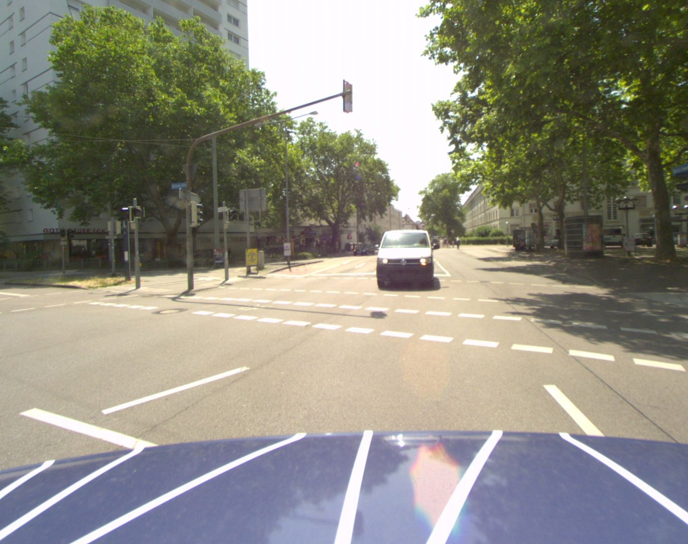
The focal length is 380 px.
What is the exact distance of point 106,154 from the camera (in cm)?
2625

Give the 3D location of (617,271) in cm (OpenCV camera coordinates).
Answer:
(1184, -2, 1571)

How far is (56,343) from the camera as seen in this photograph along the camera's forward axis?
736 centimetres

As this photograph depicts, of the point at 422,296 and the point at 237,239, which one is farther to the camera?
the point at 237,239

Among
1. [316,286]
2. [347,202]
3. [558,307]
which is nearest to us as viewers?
[558,307]

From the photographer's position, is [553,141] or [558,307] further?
[553,141]

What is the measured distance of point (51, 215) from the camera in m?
41.2

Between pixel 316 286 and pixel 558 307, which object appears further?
pixel 316 286

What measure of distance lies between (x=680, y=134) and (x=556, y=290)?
1501 centimetres

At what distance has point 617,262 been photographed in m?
20.4

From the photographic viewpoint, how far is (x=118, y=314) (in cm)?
1046

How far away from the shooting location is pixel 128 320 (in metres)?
9.40

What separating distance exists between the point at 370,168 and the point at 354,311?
43.8 meters

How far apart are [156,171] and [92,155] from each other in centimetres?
396

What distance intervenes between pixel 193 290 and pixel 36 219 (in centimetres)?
4052

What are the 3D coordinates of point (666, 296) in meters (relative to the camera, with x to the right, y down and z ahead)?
(8.79, 0.68, 9.88)

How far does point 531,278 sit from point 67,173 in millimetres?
29648

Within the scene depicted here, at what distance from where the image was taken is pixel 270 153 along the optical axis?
1341 inches

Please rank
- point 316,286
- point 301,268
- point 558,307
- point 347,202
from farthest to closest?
point 347,202 > point 301,268 > point 316,286 > point 558,307

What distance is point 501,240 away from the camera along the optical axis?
6178 cm

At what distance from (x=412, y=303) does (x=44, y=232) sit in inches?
1838

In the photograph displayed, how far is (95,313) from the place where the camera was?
10827mm

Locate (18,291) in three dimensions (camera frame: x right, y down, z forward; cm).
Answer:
(-1388, 78, 1756)
